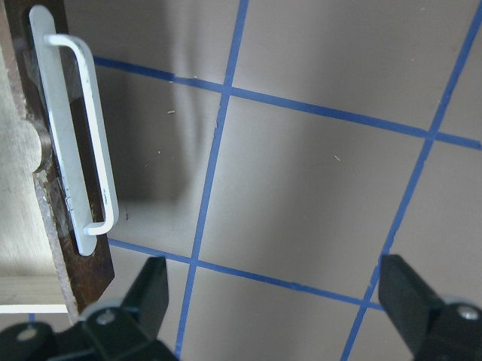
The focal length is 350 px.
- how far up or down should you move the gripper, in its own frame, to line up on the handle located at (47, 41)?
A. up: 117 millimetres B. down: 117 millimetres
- A
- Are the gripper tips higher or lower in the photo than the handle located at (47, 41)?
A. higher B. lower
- B
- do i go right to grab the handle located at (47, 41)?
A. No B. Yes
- A
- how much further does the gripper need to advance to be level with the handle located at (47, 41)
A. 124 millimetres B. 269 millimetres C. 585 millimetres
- A
